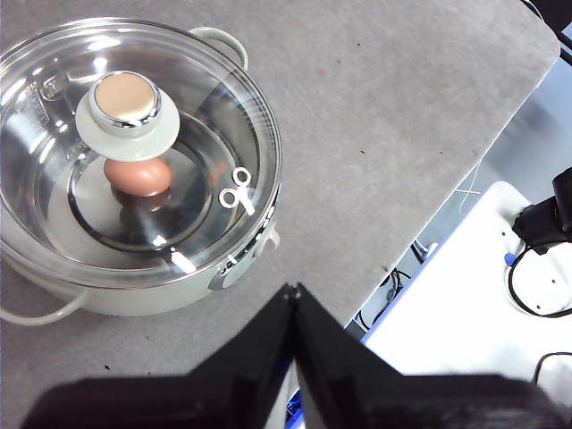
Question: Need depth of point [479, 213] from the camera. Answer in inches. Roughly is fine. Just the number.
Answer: 23

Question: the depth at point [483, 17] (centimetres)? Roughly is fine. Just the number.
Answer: 72

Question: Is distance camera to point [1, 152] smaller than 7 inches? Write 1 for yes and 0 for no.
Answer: 0

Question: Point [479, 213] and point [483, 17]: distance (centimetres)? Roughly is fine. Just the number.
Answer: 38

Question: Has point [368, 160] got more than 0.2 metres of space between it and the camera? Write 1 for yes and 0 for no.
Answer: 1

